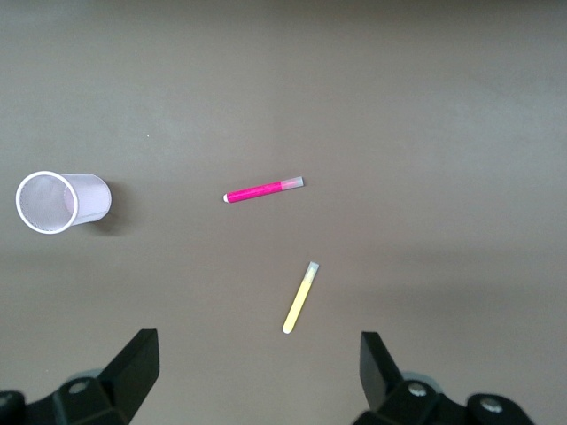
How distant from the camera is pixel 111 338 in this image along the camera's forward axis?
0.61 meters

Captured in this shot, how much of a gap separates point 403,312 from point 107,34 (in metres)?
0.68

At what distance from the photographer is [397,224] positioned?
0.57 meters

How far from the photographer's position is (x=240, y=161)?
0.57 m

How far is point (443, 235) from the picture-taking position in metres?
0.57

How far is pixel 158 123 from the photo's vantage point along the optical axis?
565 millimetres

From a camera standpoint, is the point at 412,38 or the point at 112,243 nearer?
the point at 412,38

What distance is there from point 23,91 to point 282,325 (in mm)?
587

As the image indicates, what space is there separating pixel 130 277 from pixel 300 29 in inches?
19.82

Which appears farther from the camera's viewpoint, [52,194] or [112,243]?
[112,243]

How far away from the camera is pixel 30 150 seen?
57.6 centimetres

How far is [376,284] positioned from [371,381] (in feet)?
1.56

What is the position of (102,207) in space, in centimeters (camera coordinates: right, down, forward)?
(-29.8, -1.0, 55.3)

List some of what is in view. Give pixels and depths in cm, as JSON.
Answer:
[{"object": "magenta pen", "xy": [263, 189], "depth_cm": 56.7}, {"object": "yellow pen", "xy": [301, 298], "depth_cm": 59.0}]

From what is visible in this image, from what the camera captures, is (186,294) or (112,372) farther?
(186,294)

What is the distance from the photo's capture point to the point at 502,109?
0.55 meters

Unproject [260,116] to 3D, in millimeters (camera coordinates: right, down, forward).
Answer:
(-42, -159, 558)

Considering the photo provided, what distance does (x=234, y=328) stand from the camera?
60.2cm
